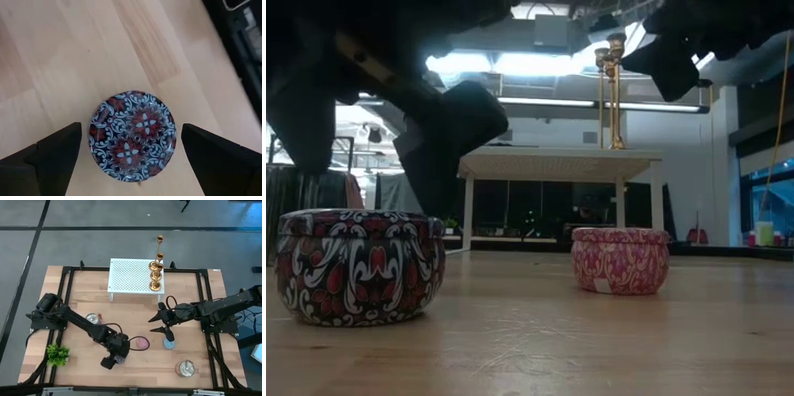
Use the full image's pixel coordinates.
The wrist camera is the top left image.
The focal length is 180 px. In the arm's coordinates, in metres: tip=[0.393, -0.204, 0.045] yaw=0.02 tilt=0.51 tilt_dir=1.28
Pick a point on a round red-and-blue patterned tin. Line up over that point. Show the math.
Round red-and-blue patterned tin: at (132, 135)
Spot straight below the gripper: (128, 130)
Offset right in the image ≈ 0.003 m
Offset up in the image ≈ -0.003 m
Image right, in the arm's axes = (cos(yaw), sin(yaw)) = (cos(0.02), sin(0.02)) = (1.000, 0.020)
Image up, in the arm's axes = (-sin(yaw), cos(yaw)) = (-0.020, 1.000)
Move = offset right · image right + offset up · image up = 0.003 · (1.000, 0.020) + (-0.003) · (-0.020, 1.000) = (0.003, -0.003) m
New position = tip + move = (0.393, -0.204) + (0.003, -0.003) = (0.396, -0.207) m
Length of the move = √(0.003² + (-0.003)²) = 0.004 m
Lined up before the move (within 0.02 m)? 0.004 < 0.02, so yes
